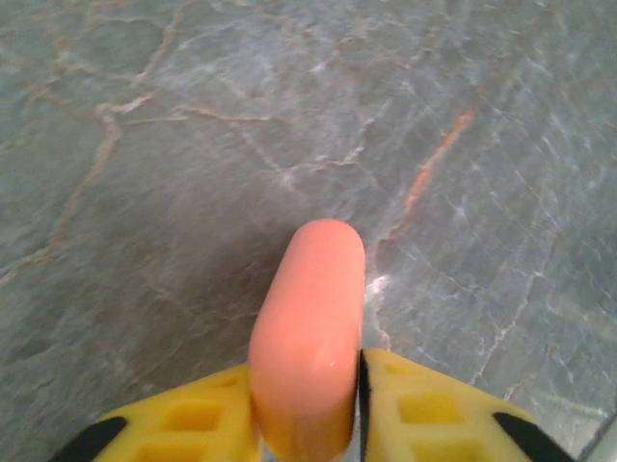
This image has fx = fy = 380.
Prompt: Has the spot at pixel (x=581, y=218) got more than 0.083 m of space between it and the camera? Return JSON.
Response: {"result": true}

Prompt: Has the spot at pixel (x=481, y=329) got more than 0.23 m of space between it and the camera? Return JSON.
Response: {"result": false}

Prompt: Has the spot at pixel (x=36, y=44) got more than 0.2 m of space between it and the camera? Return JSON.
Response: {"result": false}

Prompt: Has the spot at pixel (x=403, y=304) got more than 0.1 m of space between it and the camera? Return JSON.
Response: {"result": true}

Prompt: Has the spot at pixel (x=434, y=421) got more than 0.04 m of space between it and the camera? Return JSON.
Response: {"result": true}

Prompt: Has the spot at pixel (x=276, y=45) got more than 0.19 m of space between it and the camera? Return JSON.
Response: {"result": false}

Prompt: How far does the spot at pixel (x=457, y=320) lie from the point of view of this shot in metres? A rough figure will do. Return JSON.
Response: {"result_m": 0.16}

